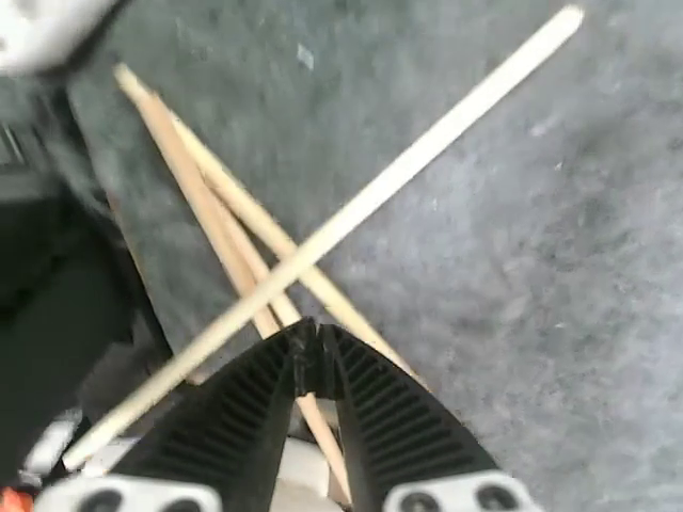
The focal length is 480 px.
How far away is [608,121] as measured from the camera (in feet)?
0.399

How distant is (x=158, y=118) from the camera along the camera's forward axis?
124 mm

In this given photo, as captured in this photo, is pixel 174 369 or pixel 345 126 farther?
pixel 174 369

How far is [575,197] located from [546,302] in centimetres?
3.4

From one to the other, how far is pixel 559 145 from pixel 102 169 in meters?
0.122

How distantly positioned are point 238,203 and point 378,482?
84 mm

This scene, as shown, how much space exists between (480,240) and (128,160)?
10.0 cm

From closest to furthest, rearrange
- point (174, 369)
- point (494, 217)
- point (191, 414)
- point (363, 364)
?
point (191, 414) → point (363, 364) → point (494, 217) → point (174, 369)

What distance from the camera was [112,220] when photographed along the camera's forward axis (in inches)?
5.48

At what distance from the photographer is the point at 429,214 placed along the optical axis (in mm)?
135

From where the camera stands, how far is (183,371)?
16.3cm

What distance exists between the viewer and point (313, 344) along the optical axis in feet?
0.401

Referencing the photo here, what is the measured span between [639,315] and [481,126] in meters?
0.080

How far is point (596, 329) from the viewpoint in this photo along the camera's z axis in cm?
15.2

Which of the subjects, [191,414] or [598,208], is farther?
[598,208]

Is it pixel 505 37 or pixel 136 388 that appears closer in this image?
pixel 505 37

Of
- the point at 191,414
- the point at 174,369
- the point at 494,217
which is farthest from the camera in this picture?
the point at 174,369

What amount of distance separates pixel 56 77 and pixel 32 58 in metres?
0.013

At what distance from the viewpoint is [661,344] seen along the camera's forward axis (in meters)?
0.154

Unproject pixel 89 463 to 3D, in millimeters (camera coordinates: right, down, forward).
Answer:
(-96, 75, 175)

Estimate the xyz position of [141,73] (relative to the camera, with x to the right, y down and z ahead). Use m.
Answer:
(-0.052, -0.045, 0.119)

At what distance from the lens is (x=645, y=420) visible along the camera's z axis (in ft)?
0.560

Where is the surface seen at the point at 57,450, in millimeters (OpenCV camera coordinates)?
(-109, 72, 178)
